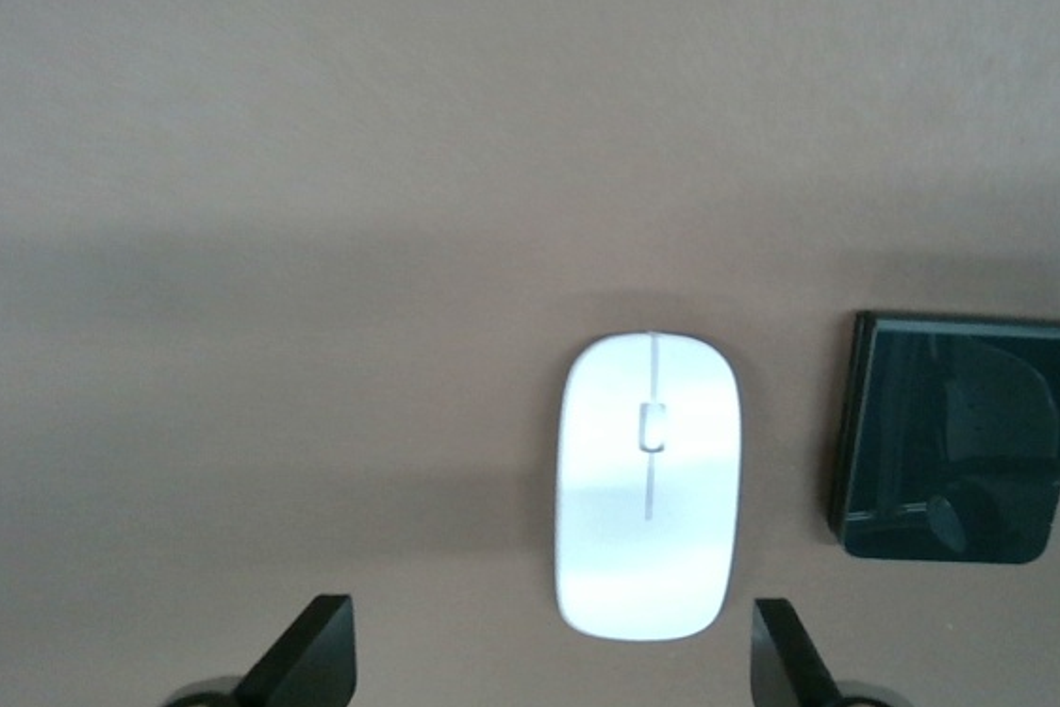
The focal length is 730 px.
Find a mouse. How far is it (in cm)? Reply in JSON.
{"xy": [649, 419], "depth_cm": 22.2}
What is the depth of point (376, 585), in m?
0.27
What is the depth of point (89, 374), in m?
0.25
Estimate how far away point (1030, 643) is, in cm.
27.3
